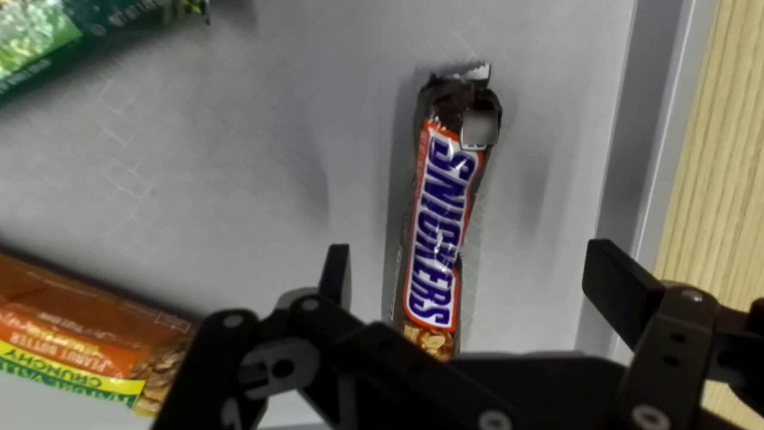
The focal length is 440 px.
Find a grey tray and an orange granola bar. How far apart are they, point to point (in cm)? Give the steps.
Grey tray: at (179, 180), depth ≈ 17.5 cm
Orange granola bar: at (72, 340), depth ≈ 16.6 cm
Gap in the image plane ≈ 7.2 cm
Depth gap = 17.5 - 16.6 = 0.9 cm
Straight-line distance = sqrt(gap in the image plane^2 + depth gap^2) = sqrt(7.2^2 + 0.9^2) = 7.3 cm
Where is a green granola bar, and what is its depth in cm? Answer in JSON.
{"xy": [36, 48], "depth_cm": 13.1}
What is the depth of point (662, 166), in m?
0.173
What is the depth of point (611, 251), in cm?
14.6
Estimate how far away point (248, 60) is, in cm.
16.0
